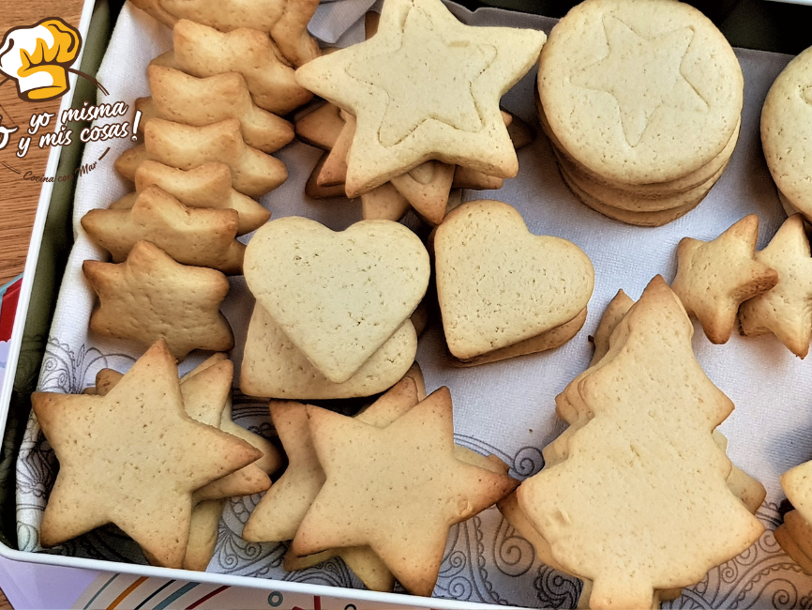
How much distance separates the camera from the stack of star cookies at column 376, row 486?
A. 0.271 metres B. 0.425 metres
A
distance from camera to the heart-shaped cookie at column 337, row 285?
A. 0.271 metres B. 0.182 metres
A
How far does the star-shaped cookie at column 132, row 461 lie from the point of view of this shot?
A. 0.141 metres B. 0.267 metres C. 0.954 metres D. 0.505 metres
B
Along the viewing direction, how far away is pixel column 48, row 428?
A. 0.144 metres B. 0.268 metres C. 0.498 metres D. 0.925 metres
B
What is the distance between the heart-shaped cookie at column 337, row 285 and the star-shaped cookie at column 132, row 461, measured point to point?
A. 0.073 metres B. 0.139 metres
A
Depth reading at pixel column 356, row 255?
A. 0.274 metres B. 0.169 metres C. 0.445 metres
A
